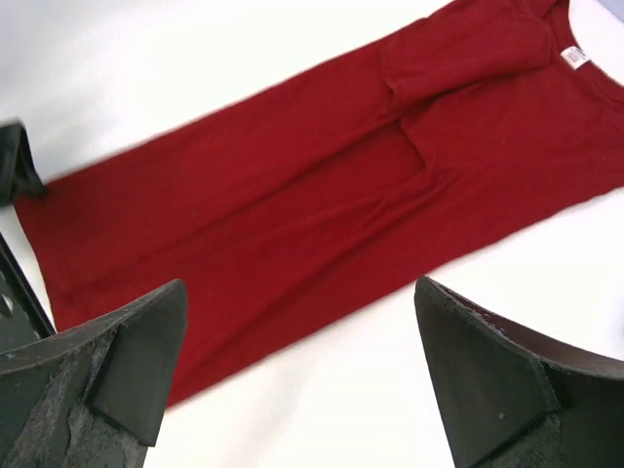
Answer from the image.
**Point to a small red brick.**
I can't see the small red brick here.

